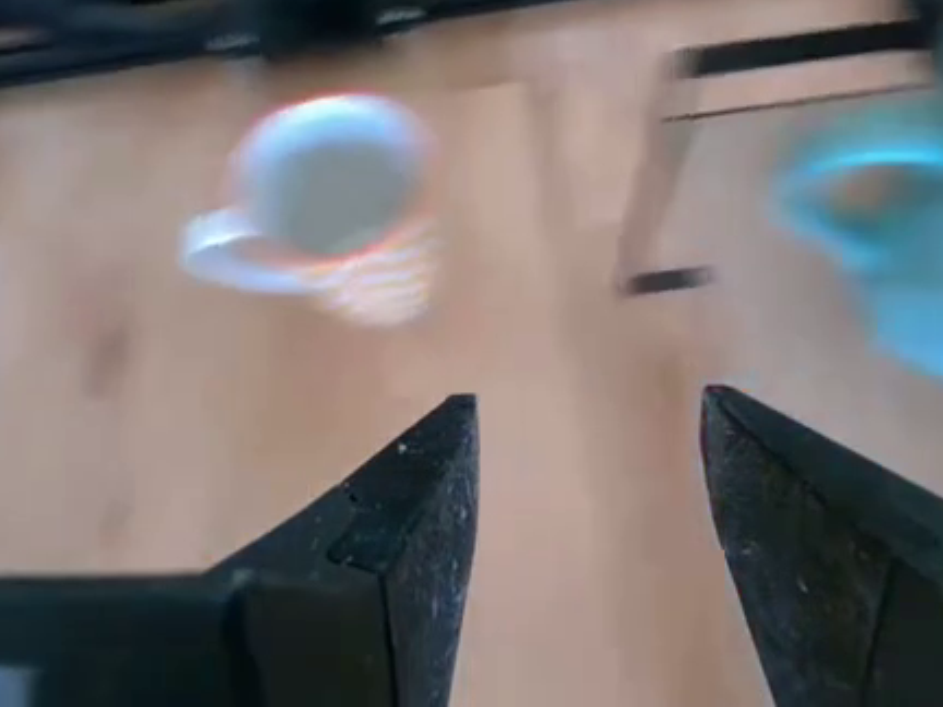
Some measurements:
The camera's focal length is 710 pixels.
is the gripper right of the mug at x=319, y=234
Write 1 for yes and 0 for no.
1
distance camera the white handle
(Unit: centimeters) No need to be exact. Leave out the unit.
30
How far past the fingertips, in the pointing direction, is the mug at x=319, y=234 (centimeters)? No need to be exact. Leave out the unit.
20
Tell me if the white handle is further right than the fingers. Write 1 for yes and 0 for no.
0
